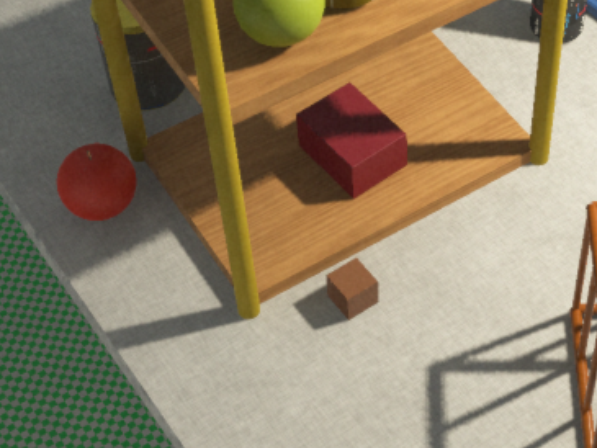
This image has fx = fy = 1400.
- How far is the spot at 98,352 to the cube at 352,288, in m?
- Around 0.95 metres
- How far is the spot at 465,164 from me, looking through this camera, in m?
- Around 1.25 metres
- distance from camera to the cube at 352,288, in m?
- Around 1.16 metres
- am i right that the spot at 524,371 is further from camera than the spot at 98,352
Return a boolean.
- False
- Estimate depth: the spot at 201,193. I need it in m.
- Around 1.25 metres
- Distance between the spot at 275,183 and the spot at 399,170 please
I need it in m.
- Around 0.11 metres
